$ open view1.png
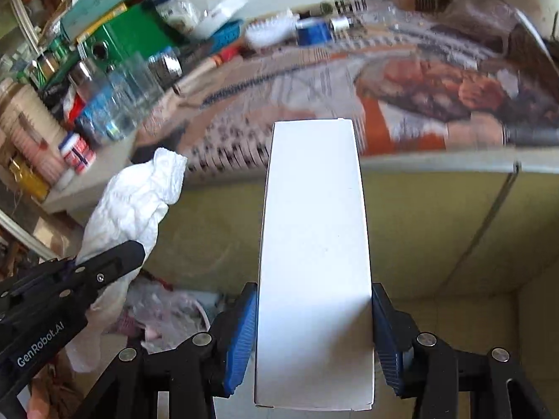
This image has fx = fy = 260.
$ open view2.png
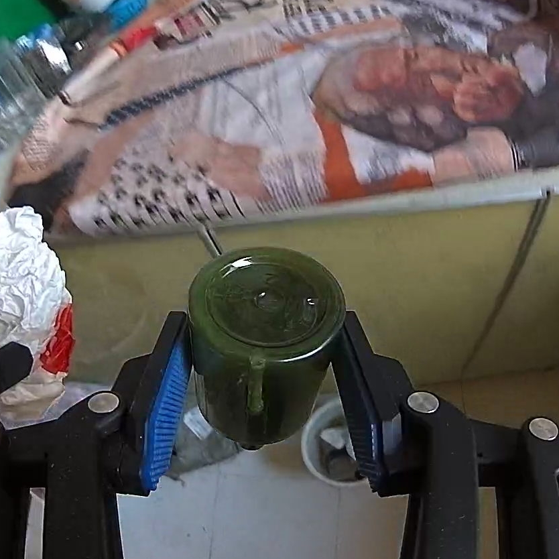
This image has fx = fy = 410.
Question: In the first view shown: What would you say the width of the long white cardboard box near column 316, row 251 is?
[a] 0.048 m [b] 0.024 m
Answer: a

